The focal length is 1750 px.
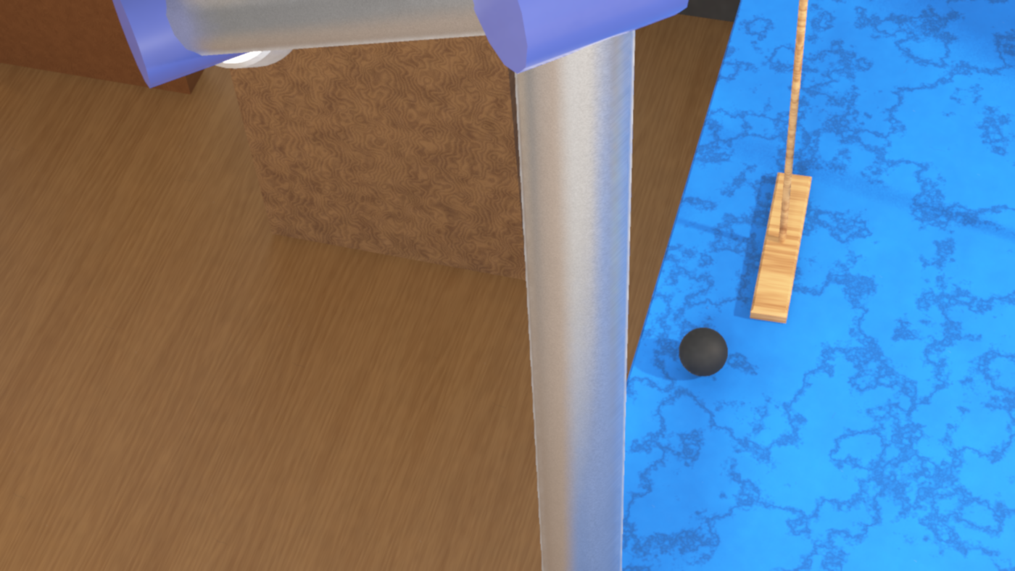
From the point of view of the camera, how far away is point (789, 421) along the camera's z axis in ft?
4.582

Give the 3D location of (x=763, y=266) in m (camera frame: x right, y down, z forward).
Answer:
(0.216, -0.016, 1.483)

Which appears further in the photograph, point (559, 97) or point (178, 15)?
point (178, 15)

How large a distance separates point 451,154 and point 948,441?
127.1 cm

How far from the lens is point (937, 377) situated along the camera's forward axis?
1414mm

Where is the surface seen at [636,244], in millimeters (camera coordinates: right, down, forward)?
(202, -64, 2748)

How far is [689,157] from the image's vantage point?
285.7 cm

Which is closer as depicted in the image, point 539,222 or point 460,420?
point 539,222

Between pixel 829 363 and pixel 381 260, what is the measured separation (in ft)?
4.635

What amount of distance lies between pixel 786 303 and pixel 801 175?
0.145 meters

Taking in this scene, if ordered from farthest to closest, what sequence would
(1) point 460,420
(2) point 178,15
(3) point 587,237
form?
1. (1) point 460,420
2. (2) point 178,15
3. (3) point 587,237

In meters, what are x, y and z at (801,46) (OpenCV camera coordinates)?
(0.221, -0.180, 1.318)

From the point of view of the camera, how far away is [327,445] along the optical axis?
8.356 feet

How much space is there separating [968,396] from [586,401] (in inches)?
25.05

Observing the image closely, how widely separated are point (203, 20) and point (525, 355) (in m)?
1.783

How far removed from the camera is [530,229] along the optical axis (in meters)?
0.766

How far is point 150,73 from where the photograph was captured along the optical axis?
2.987 feet

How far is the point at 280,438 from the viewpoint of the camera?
8.400ft

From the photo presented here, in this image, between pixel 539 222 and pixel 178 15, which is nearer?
pixel 539 222

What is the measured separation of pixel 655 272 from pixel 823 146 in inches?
44.73

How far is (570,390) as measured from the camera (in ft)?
2.787

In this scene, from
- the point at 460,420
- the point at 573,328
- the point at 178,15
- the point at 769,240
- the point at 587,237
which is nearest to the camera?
the point at 587,237

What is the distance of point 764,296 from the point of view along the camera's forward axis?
1.463 meters
